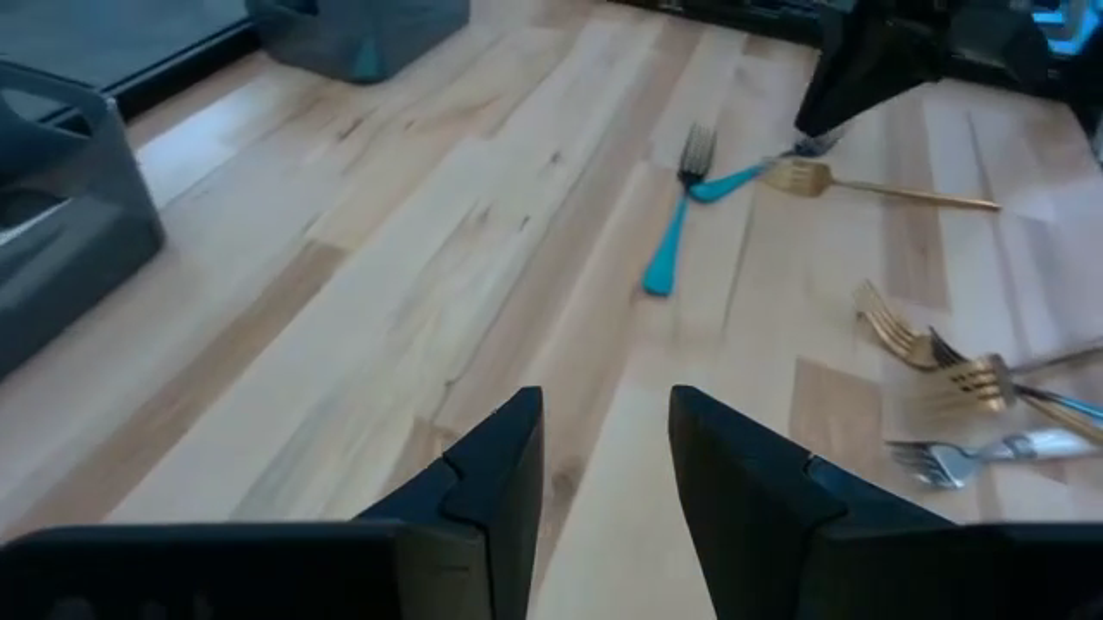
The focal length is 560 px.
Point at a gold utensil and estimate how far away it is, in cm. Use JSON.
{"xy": [905, 341], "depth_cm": 32.0}
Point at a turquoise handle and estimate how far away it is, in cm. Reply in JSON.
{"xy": [664, 260], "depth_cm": 35.0}
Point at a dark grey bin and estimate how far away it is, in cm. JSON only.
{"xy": [81, 233], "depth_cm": 27.4}
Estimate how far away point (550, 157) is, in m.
0.41
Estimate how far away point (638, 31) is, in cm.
57.6
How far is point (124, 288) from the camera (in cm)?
30.4
